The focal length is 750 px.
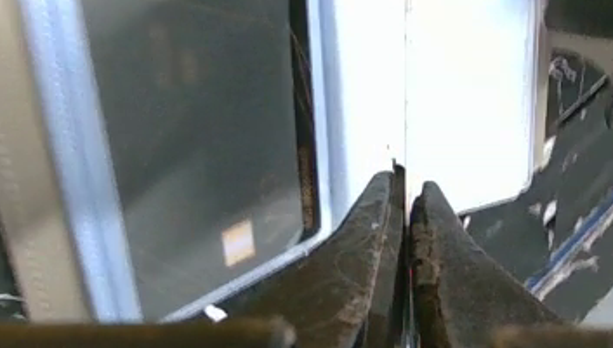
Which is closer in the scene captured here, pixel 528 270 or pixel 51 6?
pixel 51 6

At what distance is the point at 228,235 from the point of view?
0.193m

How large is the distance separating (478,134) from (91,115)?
0.109m

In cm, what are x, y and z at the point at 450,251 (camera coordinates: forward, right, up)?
(10.0, 1.9, -1.0)

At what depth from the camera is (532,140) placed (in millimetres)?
223

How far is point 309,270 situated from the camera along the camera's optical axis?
96mm

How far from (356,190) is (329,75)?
0.037m

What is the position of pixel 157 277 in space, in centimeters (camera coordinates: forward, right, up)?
(18.5, -3.4, -2.4)

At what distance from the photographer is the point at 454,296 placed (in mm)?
86

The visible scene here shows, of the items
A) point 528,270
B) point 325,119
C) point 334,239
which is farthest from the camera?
point 528,270

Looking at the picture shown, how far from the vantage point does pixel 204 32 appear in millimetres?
166

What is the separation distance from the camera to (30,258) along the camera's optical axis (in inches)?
6.87

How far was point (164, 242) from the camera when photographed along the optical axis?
0.183m

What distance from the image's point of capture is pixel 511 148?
8.69 inches

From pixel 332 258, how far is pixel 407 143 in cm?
11.5

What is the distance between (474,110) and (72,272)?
112 mm

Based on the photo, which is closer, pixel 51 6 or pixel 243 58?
pixel 51 6

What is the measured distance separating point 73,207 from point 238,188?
0.127ft

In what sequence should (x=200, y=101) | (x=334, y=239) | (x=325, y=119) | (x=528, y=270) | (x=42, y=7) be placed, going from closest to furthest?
(x=334, y=239)
(x=42, y=7)
(x=200, y=101)
(x=325, y=119)
(x=528, y=270)

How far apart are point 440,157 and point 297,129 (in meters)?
0.047

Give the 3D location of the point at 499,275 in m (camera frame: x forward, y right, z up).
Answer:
(0.091, 0.024, -0.012)

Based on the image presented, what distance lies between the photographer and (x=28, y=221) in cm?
16.9

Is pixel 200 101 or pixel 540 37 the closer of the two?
pixel 200 101
